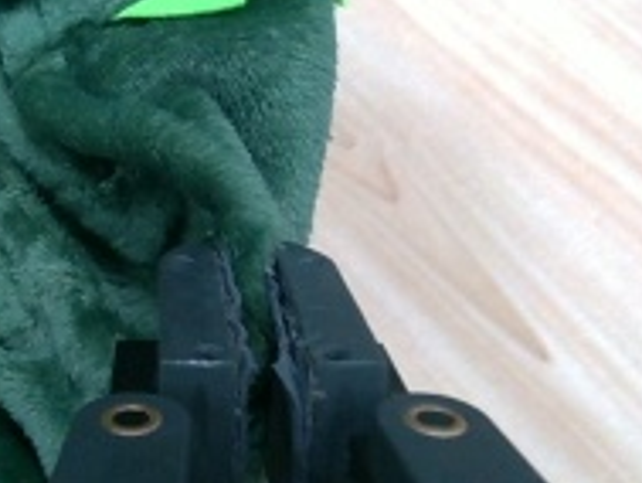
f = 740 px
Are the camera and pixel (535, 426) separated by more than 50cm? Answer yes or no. No.
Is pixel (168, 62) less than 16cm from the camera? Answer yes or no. Yes.
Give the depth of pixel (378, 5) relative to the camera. 30.1cm.
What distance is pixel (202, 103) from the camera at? 11.5cm.
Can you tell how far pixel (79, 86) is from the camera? 12.3cm.
